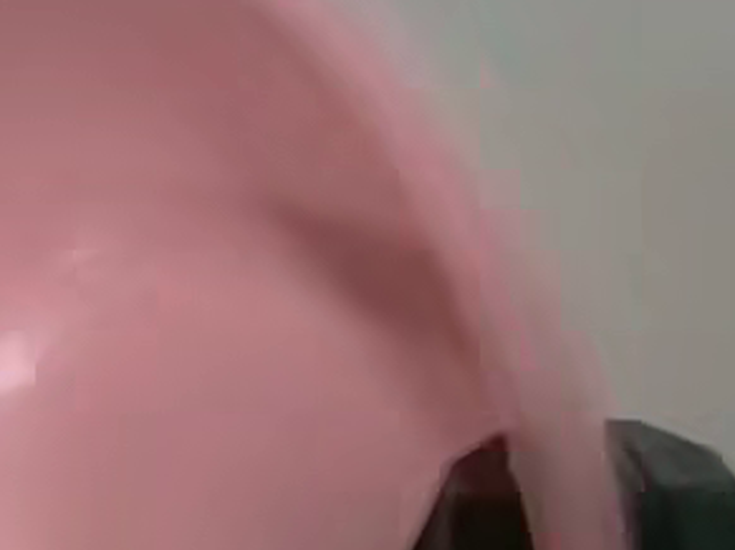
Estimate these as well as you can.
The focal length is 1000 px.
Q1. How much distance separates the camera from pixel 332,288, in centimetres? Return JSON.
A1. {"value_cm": 11.5}

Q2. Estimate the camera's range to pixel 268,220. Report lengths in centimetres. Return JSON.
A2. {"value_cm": 12.0}

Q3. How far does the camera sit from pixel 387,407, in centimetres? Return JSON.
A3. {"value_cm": 11.0}

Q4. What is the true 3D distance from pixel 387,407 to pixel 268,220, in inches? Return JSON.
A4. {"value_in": 1.0}

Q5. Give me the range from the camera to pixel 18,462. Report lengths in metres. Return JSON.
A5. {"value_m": 0.142}

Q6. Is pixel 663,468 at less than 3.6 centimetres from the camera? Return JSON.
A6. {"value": false}

